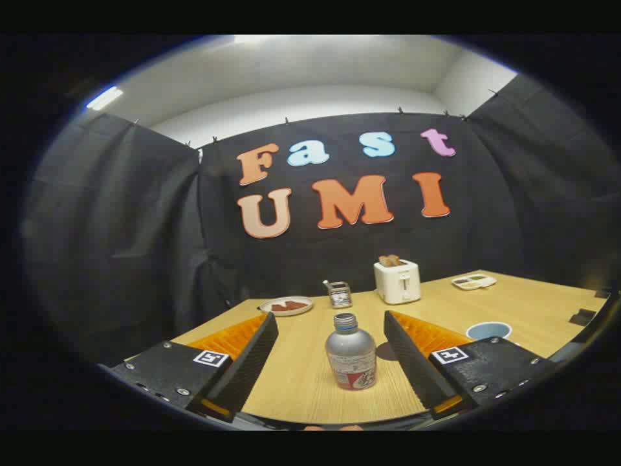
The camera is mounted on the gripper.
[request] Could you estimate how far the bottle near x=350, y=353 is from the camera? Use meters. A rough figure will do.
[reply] 0.22 meters, roughly.
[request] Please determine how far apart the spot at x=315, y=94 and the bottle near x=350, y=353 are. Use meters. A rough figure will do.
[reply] Around 1.81 meters.
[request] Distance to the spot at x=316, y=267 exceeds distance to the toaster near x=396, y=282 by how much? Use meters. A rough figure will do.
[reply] Just about 0.32 meters.
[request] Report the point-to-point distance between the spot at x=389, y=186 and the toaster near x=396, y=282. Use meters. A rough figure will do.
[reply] Roughly 0.52 meters in a straight line.
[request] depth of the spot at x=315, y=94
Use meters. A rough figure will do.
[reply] About 1.33 meters from the camera.
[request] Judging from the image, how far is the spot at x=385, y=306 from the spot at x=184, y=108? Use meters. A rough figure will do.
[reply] 2.28 meters
